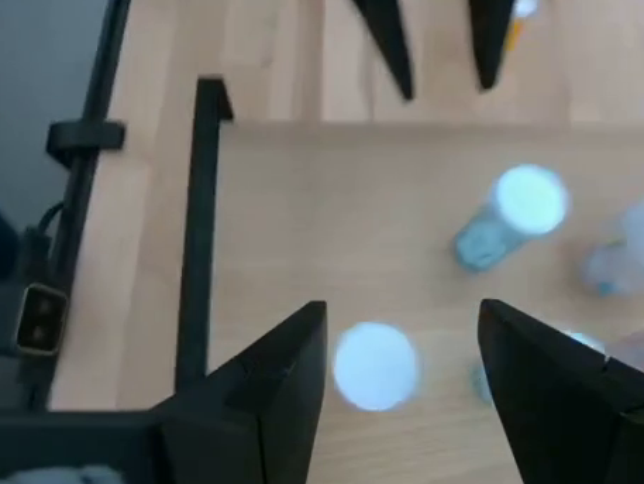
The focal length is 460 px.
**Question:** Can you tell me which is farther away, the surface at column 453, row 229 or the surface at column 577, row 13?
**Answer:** the surface at column 577, row 13

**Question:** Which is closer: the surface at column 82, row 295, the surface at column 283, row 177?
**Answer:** the surface at column 283, row 177

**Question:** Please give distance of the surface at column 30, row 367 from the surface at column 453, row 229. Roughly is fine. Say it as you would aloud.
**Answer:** three hundred four millimetres

